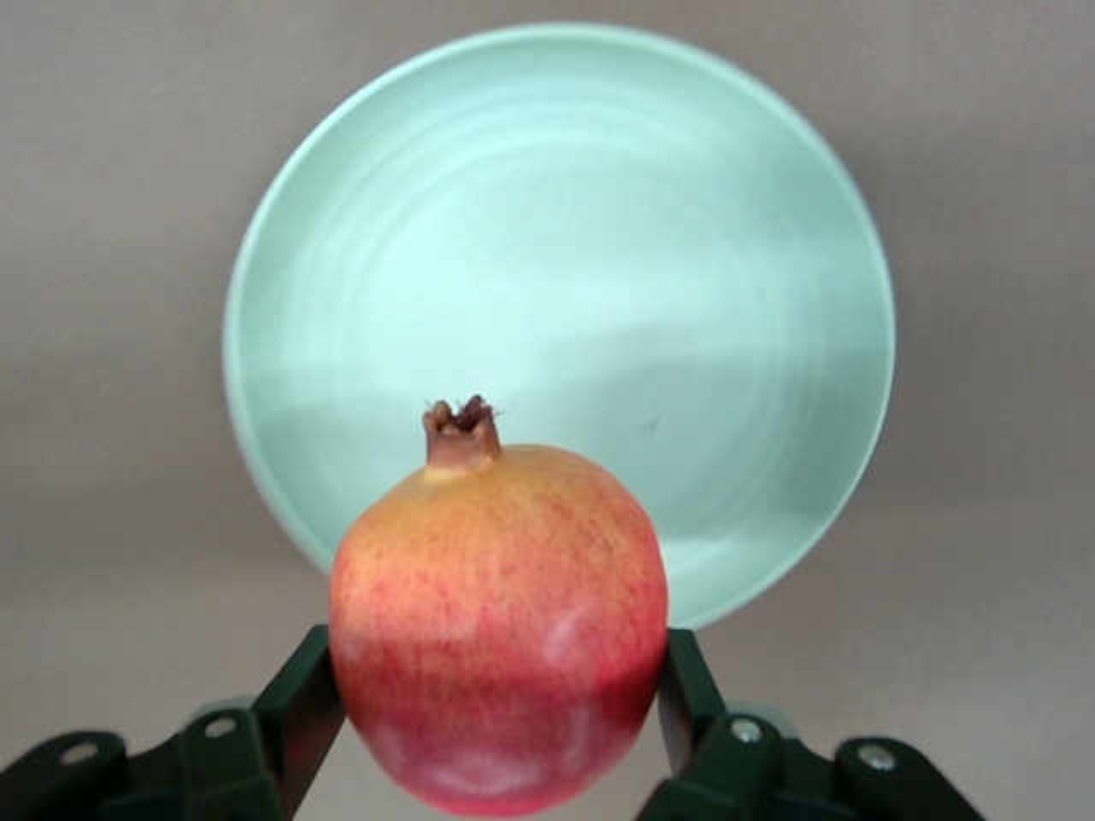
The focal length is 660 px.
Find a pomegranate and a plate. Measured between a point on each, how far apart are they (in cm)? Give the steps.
Pomegranate: at (500, 599), depth ≈ 11.5 cm
Plate: at (575, 223), depth ≈ 23.0 cm
Gap across the image ≈ 10.0 cm
Depth gap = 23.0 - 11.5 = 11.5 cm
Distance = sqrt(gap across the image^2 + depth gap^2) = sqrt(10.0^2 + 11.5^2) = 15.2 cm
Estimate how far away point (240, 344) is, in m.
0.227
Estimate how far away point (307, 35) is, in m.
0.210
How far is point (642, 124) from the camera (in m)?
0.215
